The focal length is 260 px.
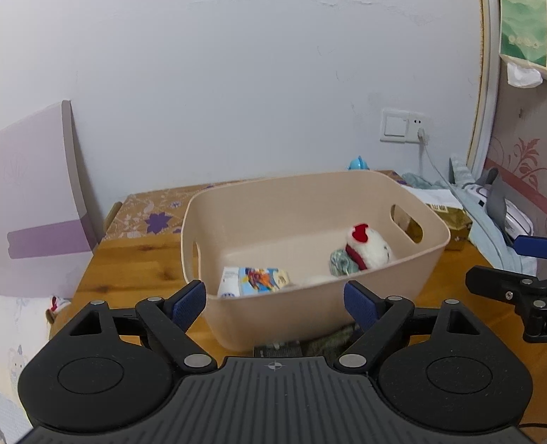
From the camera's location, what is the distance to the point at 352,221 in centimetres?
43.7

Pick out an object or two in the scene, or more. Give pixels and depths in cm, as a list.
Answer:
- beige bin [312, 318]: 24.3 cm
- small picture box [257, 280]: 33.0 cm

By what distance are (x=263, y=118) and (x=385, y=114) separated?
322 millimetres

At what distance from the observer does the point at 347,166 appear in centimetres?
67.8

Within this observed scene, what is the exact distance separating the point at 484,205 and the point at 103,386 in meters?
0.735

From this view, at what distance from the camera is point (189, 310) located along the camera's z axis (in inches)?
4.60

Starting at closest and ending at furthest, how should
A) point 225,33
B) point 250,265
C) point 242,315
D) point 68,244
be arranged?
1. point 242,315
2. point 250,265
3. point 225,33
4. point 68,244

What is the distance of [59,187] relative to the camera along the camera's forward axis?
0.476 metres

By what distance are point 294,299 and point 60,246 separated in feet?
2.186

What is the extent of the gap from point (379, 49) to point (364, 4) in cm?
12.5

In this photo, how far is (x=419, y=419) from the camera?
0.118ft

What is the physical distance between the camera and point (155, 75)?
18.67 inches

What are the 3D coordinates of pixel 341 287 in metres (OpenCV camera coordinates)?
(0.059, 0.057, 0.219)

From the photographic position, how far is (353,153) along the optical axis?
2.168 feet

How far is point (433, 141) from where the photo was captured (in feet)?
2.206

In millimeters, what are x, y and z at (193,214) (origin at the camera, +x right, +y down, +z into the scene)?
(-103, -9, 330)

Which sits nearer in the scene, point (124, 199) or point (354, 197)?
point (354, 197)

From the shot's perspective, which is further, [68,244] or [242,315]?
[68,244]
